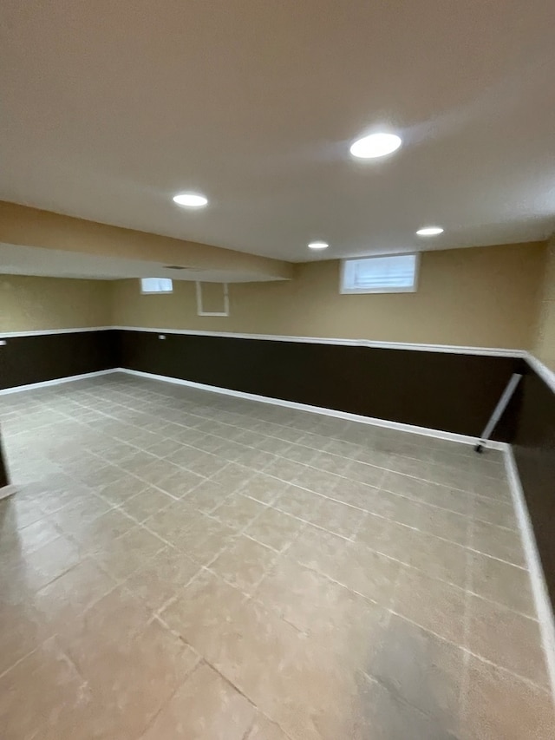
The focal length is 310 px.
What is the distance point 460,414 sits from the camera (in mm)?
3396

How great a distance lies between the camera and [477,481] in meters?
2.70

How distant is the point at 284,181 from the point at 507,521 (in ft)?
8.68

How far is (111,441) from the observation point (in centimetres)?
350

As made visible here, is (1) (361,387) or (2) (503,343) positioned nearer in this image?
(2) (503,343)

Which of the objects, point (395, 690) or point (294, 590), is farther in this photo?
point (294, 590)

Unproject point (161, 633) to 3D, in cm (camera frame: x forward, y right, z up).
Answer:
(147, -55, -125)

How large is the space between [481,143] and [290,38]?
2.59 ft

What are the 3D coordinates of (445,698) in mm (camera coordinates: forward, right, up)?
(1234, 668, -1309)

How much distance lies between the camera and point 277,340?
14.8ft

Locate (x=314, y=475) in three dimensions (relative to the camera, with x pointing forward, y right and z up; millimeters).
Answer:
(2781, 331, -949)

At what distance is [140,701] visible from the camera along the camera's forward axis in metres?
1.21

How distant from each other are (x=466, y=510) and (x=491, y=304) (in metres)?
2.01

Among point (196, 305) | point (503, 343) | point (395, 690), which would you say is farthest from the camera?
point (196, 305)

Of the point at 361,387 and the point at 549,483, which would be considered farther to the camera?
the point at 361,387

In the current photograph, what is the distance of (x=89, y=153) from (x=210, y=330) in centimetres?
417

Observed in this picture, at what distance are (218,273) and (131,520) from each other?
8.36 feet

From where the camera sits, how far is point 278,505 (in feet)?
7.79

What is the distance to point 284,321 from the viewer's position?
4465 millimetres

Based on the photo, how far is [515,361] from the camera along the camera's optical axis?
3.05 metres

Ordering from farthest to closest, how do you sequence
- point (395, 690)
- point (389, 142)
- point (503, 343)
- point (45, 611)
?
point (503, 343) → point (45, 611) → point (395, 690) → point (389, 142)

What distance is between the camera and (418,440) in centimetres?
348

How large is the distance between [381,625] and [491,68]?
2.09m
